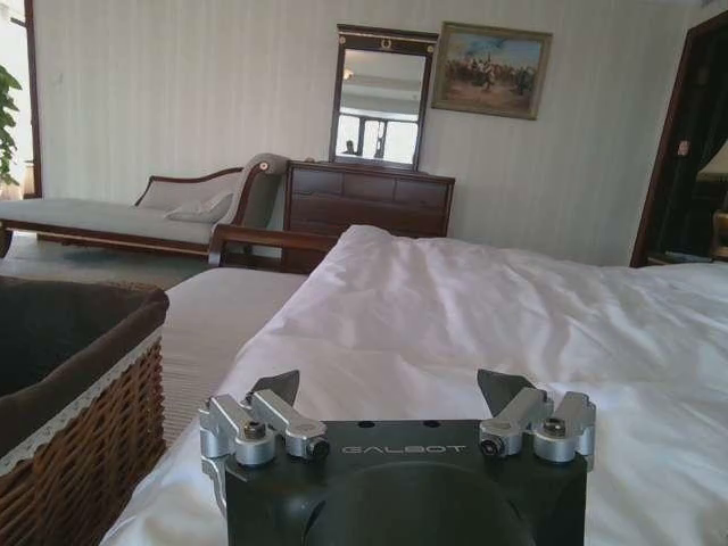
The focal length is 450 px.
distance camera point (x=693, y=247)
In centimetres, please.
around 328.9 centimetres

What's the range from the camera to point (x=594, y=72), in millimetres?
around 3311 millimetres

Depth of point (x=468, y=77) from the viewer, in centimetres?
around 335.1 centimetres

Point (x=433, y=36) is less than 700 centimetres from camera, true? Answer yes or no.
yes

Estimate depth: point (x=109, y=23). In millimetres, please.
around 3351 millimetres

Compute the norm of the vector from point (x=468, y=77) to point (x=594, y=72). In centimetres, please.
around 93.4 centimetres

